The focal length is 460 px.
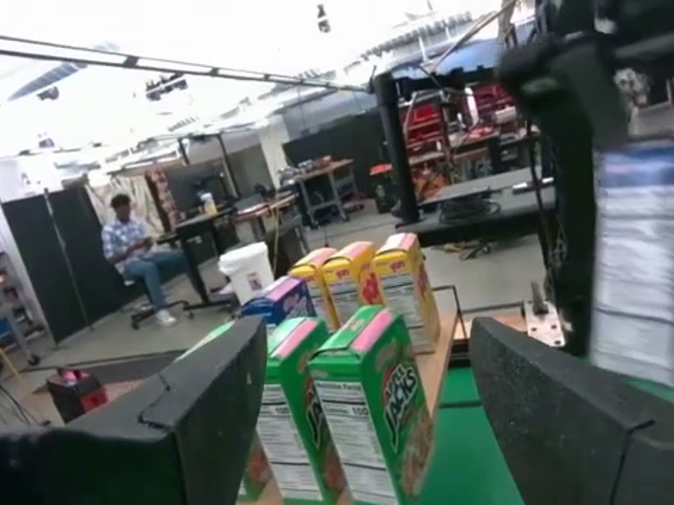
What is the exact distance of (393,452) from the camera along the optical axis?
296 millimetres

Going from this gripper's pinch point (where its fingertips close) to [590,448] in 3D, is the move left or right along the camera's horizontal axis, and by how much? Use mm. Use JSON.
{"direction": "right", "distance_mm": 28}

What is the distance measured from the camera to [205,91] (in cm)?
487.2

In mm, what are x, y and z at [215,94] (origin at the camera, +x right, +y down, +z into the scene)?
(-1315, -1704, 4883)

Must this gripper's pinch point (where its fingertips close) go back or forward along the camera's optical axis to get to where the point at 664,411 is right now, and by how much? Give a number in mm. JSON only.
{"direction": "back", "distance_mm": 47}

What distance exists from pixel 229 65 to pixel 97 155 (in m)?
1.806

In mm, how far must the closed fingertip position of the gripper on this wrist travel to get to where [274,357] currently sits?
210

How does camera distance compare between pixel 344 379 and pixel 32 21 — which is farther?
pixel 32 21

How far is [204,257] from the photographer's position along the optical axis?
4.846 metres

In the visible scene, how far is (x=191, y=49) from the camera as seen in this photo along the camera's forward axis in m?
4.238

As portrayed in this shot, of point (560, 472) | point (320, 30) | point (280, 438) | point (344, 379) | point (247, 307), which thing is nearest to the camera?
point (560, 472)

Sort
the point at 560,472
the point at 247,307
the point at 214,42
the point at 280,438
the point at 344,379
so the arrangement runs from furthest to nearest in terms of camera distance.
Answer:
the point at 214,42 → the point at 247,307 → the point at 280,438 → the point at 344,379 → the point at 560,472

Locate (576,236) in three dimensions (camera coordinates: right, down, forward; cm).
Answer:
(31.9, -2.1, 61.1)

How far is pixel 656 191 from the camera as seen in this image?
22.8 centimetres

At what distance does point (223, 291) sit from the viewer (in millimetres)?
4692

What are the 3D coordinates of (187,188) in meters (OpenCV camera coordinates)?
(-1.476, -0.629, 4.452)

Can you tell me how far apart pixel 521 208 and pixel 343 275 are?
71.3cm

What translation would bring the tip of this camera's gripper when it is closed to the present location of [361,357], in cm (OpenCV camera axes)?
(0.7, 4.5, 17.3)

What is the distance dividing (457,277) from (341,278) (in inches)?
125.18

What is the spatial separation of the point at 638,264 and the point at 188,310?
4.797m

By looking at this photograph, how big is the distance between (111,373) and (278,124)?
2985 mm

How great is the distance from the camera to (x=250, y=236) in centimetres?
494.9

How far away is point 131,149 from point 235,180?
122.8cm

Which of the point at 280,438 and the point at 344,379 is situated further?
the point at 280,438

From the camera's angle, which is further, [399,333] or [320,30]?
[320,30]

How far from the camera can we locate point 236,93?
192.32 inches

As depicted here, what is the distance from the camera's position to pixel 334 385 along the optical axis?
28.9cm
